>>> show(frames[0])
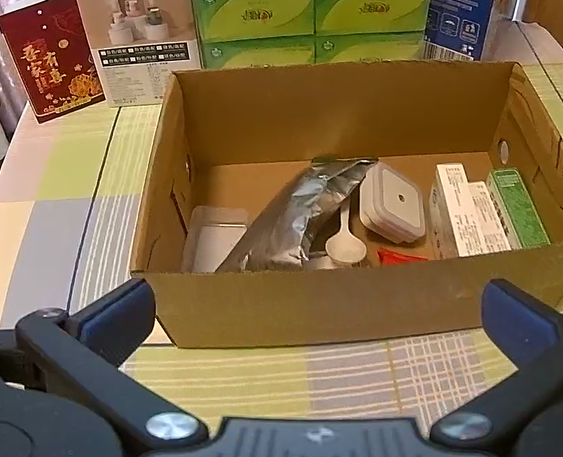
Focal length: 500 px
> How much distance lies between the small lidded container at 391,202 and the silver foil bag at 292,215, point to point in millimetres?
roughly 101 mm
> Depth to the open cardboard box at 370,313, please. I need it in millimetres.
roughly 364 mm
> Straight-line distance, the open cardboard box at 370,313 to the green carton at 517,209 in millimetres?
roughly 171 mm
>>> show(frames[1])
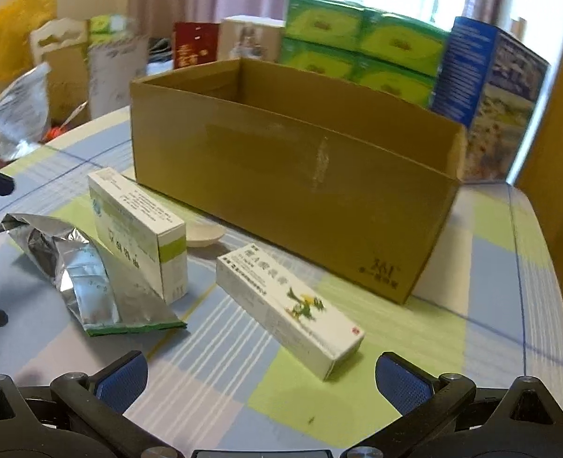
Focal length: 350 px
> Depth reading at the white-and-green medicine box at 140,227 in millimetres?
roughly 234 mm
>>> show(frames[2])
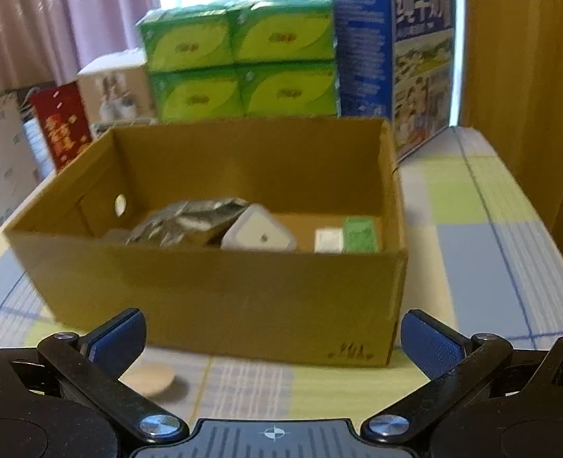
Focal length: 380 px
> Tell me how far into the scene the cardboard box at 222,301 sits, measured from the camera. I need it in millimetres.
roughly 276 mm
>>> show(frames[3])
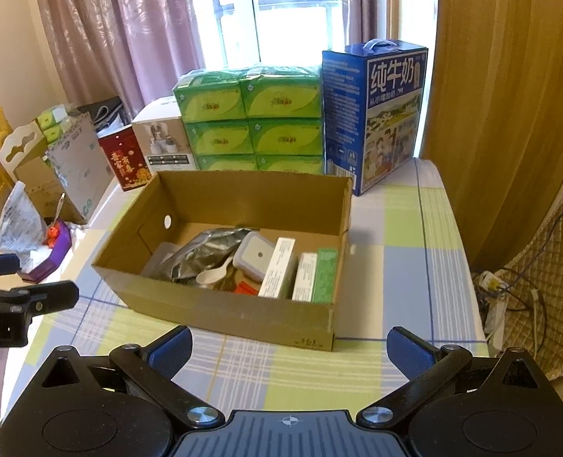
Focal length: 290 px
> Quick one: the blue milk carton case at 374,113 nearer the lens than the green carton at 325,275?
nope
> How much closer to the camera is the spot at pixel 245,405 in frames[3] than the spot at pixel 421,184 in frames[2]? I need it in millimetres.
184 mm
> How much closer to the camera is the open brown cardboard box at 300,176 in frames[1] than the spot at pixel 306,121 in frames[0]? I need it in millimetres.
195 mm
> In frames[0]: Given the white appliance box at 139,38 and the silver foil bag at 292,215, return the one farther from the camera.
the white appliance box
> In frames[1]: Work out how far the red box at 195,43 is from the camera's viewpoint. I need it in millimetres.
roughly 613 mm
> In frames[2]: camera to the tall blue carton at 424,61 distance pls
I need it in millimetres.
roughly 508 mm
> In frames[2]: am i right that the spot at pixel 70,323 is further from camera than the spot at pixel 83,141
nope
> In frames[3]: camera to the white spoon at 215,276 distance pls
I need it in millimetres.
roughly 430 mm
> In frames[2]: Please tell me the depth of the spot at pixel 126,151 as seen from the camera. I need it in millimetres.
roughly 460 mm
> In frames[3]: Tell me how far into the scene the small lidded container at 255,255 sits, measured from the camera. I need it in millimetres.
roughly 448 mm
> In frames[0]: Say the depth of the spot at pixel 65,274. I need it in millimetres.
roughly 465 mm
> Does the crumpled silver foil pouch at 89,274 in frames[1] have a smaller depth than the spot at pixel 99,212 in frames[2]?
yep
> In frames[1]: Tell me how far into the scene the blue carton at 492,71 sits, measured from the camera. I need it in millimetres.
roughly 423 mm
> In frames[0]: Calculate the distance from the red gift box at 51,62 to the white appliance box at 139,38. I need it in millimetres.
roughly 115 mm
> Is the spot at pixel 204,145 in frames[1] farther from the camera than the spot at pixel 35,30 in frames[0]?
nope
